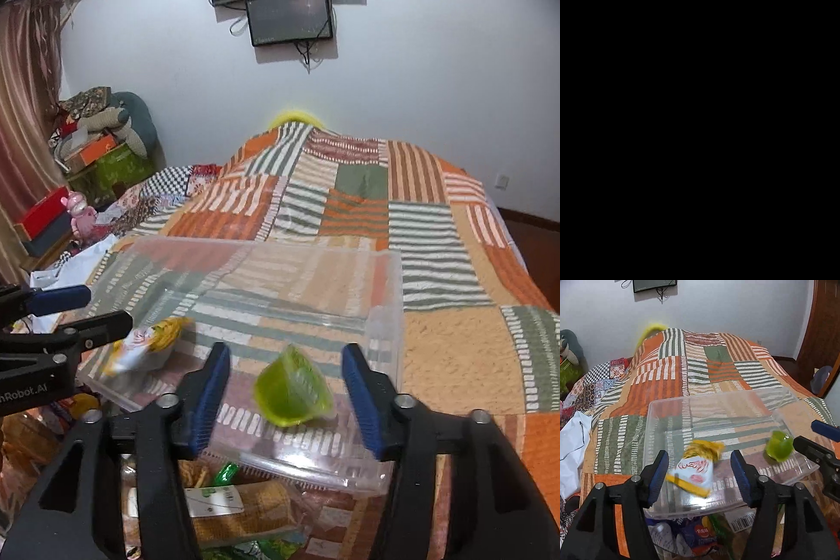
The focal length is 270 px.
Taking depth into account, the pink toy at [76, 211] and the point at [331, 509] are 114.8 cm apart.
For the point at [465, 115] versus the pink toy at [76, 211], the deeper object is the point at [465, 115].
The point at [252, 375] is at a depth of 20.2 cm.
